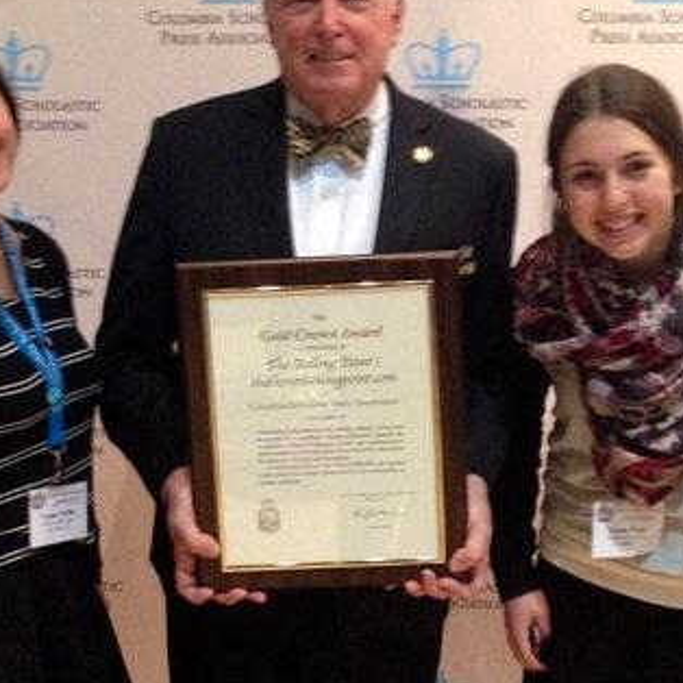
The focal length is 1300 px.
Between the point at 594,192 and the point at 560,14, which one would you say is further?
the point at 560,14

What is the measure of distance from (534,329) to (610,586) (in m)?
0.40

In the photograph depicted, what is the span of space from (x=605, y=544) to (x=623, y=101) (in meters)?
0.63

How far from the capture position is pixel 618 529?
1.85 m

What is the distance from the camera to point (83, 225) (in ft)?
8.37

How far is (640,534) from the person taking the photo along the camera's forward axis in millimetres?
1839

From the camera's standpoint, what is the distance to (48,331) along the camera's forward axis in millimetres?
1969

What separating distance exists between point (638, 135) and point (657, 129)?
38 mm

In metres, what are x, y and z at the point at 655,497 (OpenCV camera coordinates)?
(0.44, 0.22, 1.80)

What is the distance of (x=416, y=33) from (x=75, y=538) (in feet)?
3.71

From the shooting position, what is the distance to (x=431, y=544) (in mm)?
1838

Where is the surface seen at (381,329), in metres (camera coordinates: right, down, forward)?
(0.06, -0.02, 1.80)

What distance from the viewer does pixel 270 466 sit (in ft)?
6.03

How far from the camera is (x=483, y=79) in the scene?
2.44 meters

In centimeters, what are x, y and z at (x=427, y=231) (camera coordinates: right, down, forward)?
(13, -16, 194)

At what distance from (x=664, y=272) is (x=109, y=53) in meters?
1.22

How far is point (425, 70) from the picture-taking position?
2459 millimetres

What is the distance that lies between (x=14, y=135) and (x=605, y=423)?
0.96 metres

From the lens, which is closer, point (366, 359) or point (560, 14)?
point (366, 359)

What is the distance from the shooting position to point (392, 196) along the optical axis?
6.37ft
